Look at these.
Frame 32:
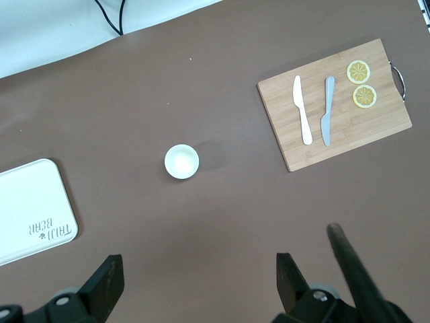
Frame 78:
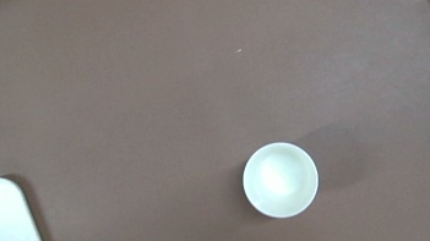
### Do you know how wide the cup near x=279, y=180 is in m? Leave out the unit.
0.077

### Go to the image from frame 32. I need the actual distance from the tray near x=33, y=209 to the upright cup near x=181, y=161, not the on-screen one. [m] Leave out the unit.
0.411

